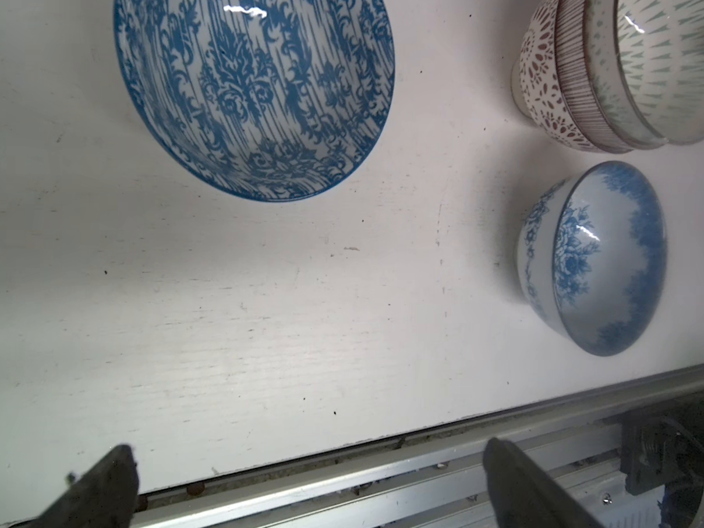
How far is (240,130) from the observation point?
7.62 inches

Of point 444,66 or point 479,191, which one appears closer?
point 444,66

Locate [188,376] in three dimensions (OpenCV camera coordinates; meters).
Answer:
(-0.087, 0.056, 0.205)

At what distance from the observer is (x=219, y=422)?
21.5 cm

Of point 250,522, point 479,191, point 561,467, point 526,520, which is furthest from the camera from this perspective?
point 561,467

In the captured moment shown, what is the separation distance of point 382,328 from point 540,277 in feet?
0.335

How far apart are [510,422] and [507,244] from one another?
0.130 metres

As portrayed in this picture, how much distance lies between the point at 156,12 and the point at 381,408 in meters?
0.241

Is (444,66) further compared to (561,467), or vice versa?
(561,467)

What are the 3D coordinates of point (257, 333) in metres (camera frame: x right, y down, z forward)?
(-0.054, 0.036, 0.220)

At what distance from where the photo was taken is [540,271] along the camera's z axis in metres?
0.255

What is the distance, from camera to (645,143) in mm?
232

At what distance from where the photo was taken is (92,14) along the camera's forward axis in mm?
167

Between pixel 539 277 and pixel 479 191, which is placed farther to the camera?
pixel 479 191

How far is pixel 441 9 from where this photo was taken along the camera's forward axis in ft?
0.841

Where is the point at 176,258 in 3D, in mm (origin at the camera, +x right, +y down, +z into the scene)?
(-91, -3, 195)

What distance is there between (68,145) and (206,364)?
0.122 meters

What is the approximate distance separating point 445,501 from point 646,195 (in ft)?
0.795

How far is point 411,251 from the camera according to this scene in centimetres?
26.4

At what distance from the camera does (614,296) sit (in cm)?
31.1

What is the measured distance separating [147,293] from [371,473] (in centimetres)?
17.6

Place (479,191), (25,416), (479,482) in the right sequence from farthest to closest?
(479,482), (479,191), (25,416)

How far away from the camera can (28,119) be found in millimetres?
160
